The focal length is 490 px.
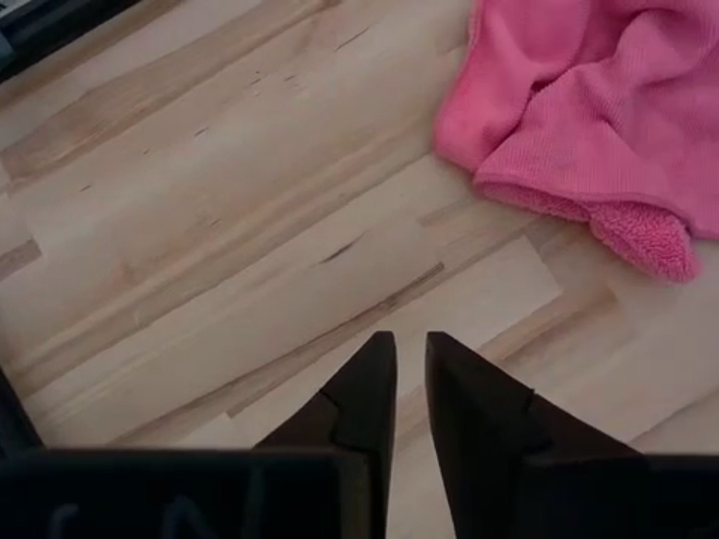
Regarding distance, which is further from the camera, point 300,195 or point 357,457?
point 300,195

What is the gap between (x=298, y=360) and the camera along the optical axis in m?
0.283

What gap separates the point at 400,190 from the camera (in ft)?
0.953

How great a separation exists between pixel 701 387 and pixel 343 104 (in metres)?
0.270

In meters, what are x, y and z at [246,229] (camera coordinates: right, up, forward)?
(-0.067, 0.024, 0.290)

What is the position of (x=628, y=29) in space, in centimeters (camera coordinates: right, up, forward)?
(15.2, 13.6, 27.1)

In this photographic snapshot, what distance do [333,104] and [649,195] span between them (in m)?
0.183

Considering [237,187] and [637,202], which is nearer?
[637,202]

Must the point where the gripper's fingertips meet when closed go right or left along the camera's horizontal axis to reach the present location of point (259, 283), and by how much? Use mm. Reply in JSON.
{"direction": "left", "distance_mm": 70}

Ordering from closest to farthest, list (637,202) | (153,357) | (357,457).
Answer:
(357,457), (637,202), (153,357)

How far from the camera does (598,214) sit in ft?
0.855

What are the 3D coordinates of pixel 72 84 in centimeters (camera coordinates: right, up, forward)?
(-17.7, 11.4, 30.0)

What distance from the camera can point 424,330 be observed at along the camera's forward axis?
284 millimetres

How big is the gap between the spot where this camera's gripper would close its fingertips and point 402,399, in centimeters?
18.0

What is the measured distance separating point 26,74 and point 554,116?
317mm

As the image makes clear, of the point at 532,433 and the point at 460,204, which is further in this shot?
the point at 460,204

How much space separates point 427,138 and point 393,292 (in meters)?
0.095

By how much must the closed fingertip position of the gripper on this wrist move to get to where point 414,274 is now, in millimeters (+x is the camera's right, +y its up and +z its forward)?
(21, 17, 177)

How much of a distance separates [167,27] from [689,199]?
32.9cm

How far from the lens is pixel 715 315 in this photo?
281 millimetres

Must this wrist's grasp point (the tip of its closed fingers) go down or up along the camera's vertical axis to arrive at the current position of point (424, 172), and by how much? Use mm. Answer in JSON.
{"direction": "up", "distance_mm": 78}

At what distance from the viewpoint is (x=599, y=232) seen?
27.2 centimetres

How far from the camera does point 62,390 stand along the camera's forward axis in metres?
0.284

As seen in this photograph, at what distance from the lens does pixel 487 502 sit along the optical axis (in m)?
0.067

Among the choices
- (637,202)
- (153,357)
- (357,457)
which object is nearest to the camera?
(357,457)

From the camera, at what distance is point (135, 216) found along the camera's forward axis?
29.2 centimetres

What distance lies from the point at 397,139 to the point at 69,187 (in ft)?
0.659
